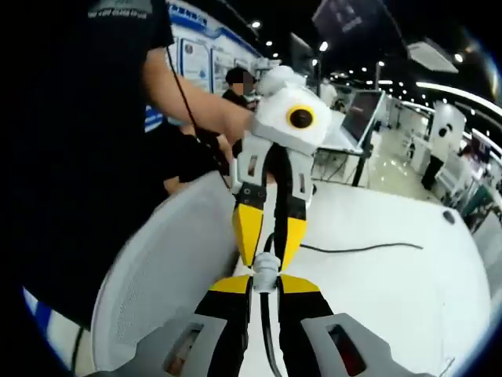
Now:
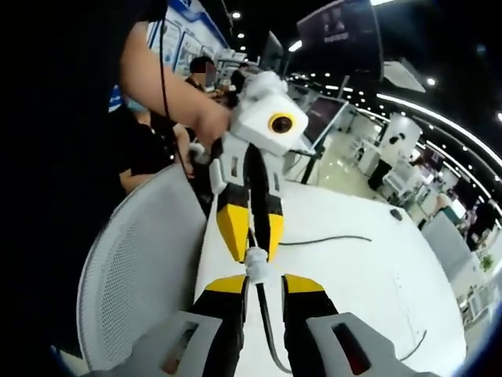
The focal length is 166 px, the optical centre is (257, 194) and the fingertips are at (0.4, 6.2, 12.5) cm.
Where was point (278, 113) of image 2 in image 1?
[295, 106]
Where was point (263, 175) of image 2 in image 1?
[286, 175]
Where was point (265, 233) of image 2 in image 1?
[283, 239]
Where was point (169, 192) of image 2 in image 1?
[208, 198]
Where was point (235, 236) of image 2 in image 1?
[244, 238]
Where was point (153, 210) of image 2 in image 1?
[190, 215]
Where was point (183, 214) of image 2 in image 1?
[224, 220]
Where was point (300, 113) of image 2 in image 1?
[321, 105]
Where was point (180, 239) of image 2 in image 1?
[219, 245]
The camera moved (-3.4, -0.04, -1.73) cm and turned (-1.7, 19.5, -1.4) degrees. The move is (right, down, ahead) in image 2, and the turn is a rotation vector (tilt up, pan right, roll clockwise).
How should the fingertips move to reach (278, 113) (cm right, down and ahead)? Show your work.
Same point in image 1: (295, 106)
Lens distortion: significant, but it mostly cancels in the depth
Without the rotation = (295, 106) rotated by (1.7, -19.5, 1.4) degrees = (240, 102)
Shift in x = 240 - 278 = -38 px
Pixels from centre = 240 - 257 = -17 px
Depth = (focal length · move right - pixels from centre · move ahead) / shift = (166 · (-3.4) - (-17) · (-1.73)) / (-38) = (-564.4 - 29.41) / (-38) = -593.81 / (-38) = 15.6 cm
Right of the camera ≈ 2.2 cm
Down from the camera ≈ -8.4 cm
Offset = (right, down, depth) - fingertips = (2.2, -8.4, 15.6) - (0.4, 6.2, 12.5) = (1.8, -14.6, 3.1) cm
Between the fingers? no
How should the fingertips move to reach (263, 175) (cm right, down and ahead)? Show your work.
Same point in image 1: (286, 175)
Lens distortion: small
Without the rotation = (286, 175) rotated by (1.7, -19.5, 1.4) degrees = (229, 170)
Shift in x = 229 - 263 = -34 px
Pixels from centre = 229 - 257 = -28 px
Depth = (focal length · move right - pixels from centre · move ahead) / shift = (166 · (-3.4) - (-28) · (-1.73)) / (-34) = (-564.4 - 48.44) / (-34) = -612.84 / (-34) = 18.0 cm
Right of the camera = (x - centre x) · depth / focal length = (263 - 257) · 18.0 / 166 = 0.7 cm
Down from the camera = (y - centre y) · depth / focal length = (175 - 194) · 18.0 / 166 = -2.1 cm
Offset = (right, down, depth) - fingertips = (0.7, -2.1, 18.0) - (0.4, 6.2, 12.5) = (0.3, -8.3, 5.5) cm
Between the fingers? no
